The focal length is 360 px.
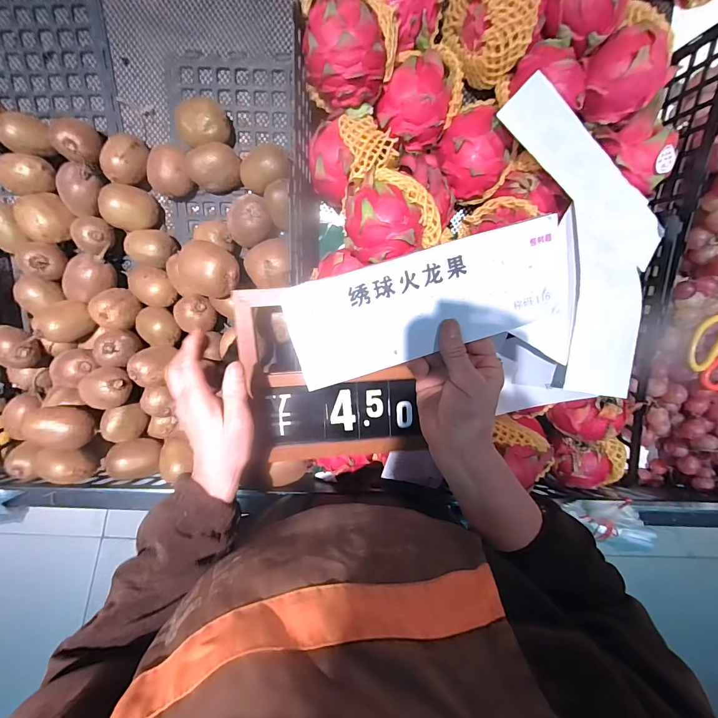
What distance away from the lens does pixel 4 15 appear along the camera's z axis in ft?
1.513

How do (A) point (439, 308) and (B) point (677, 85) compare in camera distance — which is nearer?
(A) point (439, 308)

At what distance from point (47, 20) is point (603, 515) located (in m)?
1.014

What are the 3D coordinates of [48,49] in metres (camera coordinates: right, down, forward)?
(-0.411, -0.410, 0.472)

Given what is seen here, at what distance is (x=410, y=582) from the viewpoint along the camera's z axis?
0.830 ft

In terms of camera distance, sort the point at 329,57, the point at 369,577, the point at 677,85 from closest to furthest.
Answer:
the point at 369,577, the point at 329,57, the point at 677,85

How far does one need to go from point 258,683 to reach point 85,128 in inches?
23.73

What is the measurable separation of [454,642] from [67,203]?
63.7 cm

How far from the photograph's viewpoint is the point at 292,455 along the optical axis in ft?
1.487

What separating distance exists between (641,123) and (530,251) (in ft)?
0.929

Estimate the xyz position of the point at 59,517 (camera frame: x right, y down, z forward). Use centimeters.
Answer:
(-140.5, 74.4, 166.9)

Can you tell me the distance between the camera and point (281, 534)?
12.90 inches

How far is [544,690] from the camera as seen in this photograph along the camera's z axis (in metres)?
0.190

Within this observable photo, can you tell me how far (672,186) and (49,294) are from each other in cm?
84.9

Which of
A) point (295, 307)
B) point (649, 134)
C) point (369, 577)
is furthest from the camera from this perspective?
point (649, 134)

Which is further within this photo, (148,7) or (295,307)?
(148,7)

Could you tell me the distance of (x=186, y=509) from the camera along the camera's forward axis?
33.3 centimetres

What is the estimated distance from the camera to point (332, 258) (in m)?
0.466

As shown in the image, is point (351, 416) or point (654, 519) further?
point (654, 519)

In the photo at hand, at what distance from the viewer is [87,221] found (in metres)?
0.474

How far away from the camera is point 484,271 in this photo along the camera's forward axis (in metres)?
0.311

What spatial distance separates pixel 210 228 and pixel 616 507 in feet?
2.244

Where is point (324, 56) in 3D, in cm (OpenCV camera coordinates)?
(-3.5, -31.5, 37.1)
